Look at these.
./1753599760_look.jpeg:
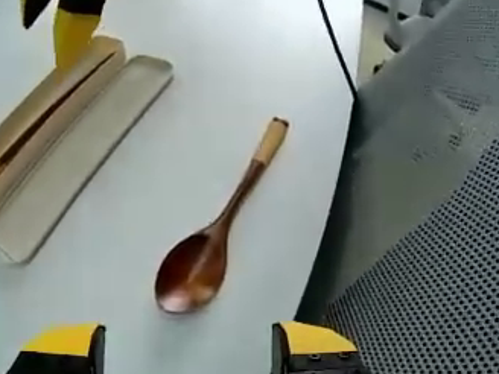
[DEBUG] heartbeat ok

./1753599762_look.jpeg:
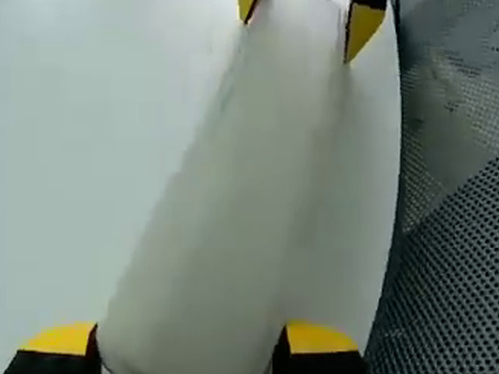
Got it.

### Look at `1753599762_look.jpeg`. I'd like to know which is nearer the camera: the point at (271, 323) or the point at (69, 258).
The point at (271, 323).

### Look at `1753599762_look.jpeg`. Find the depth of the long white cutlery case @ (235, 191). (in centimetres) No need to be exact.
11 cm.

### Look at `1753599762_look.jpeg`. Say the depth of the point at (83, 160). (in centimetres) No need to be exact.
15 cm.

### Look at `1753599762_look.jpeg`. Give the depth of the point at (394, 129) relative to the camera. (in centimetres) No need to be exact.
19 cm.

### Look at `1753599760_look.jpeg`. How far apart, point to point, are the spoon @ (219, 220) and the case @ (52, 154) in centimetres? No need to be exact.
16 cm.

